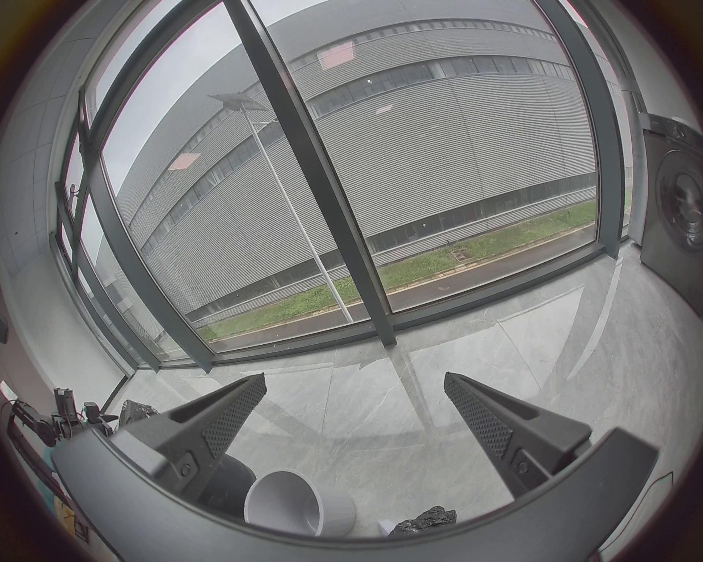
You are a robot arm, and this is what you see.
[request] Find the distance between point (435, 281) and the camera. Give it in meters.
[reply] Looks like 0.829 meters.
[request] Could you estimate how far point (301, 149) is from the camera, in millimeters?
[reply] About 507 millimeters from the camera.
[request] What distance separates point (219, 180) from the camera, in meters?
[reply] I'd estimate 0.627 meters.
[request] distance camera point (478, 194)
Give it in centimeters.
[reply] Approximately 60.3 centimeters.
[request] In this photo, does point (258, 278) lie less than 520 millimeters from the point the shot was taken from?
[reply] No
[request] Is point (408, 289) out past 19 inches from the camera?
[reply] Yes
